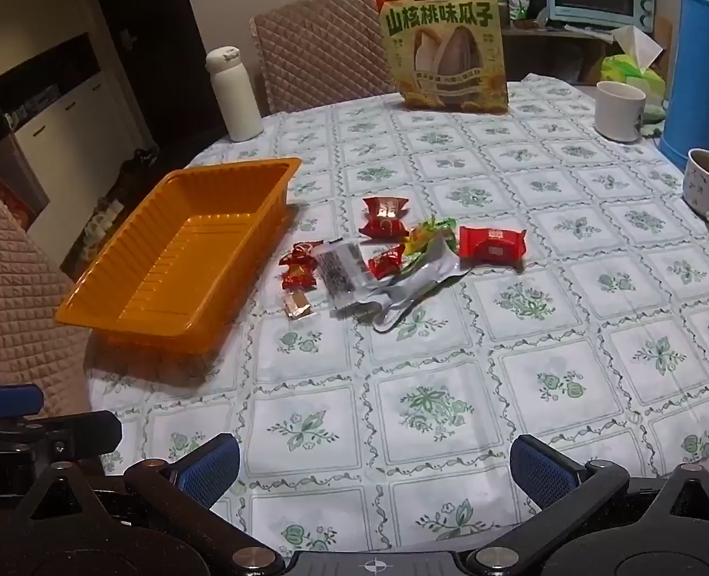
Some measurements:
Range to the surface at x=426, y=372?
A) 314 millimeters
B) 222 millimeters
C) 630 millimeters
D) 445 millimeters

A) 314 millimeters

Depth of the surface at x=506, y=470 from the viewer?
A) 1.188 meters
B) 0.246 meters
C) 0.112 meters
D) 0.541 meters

B) 0.246 meters

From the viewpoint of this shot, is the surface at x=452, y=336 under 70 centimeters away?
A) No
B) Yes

B) Yes

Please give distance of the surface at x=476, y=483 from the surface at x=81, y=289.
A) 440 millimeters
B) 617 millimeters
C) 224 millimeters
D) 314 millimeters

A) 440 millimeters

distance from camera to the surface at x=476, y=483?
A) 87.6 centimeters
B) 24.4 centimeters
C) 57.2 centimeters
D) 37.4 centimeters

B) 24.4 centimeters

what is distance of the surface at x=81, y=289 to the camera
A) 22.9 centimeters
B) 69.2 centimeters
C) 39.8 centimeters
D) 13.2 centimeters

C) 39.8 centimeters

